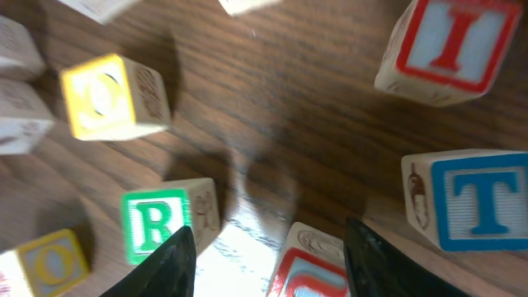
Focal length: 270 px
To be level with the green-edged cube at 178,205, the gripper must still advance 13 millimetres.
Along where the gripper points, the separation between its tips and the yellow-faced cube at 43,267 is 19 millimetres.
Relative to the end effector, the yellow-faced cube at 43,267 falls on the left.
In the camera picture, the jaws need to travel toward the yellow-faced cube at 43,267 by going down.
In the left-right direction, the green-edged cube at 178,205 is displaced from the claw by 32 millimetres to the left.
